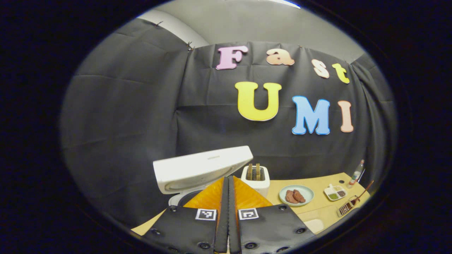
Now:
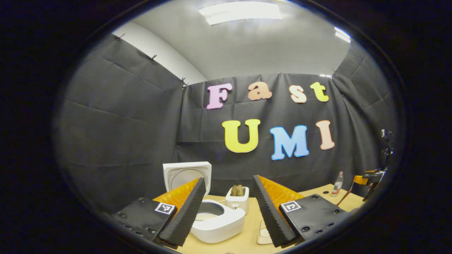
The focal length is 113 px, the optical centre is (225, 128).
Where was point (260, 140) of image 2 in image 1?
[280, 108]
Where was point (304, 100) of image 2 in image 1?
[327, 76]
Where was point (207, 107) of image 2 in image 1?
[217, 67]
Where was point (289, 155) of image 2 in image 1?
[311, 131]
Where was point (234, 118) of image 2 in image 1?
[250, 80]
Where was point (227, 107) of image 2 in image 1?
[242, 69]
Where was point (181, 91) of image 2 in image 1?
[186, 53]
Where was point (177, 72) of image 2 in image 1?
[183, 36]
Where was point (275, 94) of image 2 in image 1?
[297, 63]
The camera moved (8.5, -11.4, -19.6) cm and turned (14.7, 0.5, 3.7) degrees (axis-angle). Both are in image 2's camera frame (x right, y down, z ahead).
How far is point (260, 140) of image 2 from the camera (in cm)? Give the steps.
Match in image 1: (280, 108)
Lens distortion: too large to triangulate
Depth by eye ≈ 97.5 cm
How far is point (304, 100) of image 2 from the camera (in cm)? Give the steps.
Match in image 1: (327, 76)
Lens distortion: too large to triangulate
Depth by eye ≈ 93.6 cm
